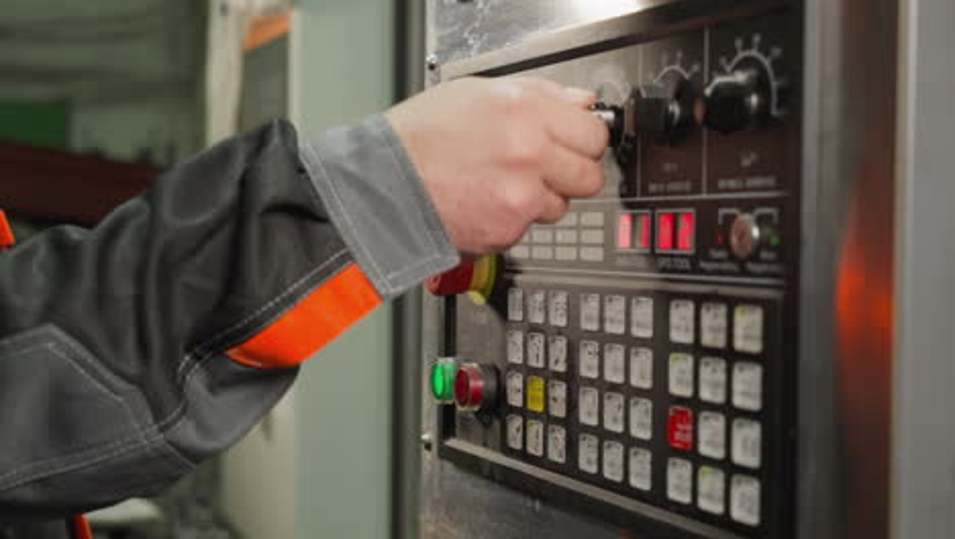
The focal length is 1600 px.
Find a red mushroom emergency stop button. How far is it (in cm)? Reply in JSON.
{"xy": [468, 280], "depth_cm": 119.9}
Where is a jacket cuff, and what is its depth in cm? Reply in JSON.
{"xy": [378, 205], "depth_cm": 95.4}
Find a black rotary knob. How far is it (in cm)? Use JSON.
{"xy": [735, 101], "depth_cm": 94.7}
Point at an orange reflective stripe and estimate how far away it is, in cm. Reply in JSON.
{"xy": [311, 321], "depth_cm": 95.0}
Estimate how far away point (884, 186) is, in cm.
88.7
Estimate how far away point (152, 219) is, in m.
0.956
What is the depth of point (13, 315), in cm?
96.6
